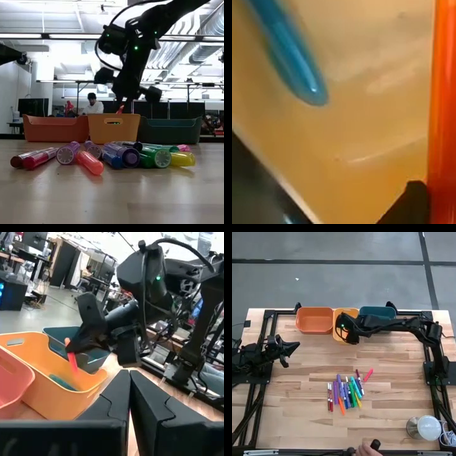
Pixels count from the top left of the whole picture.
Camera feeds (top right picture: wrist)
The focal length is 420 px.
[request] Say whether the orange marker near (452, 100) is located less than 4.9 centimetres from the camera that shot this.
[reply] no
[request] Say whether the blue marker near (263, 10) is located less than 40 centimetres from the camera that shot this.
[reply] yes
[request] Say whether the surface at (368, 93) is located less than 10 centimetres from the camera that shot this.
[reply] no
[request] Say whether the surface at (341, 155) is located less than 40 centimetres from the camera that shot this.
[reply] yes
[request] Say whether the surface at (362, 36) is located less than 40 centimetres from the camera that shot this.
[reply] yes
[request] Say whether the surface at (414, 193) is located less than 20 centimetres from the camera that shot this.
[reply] yes
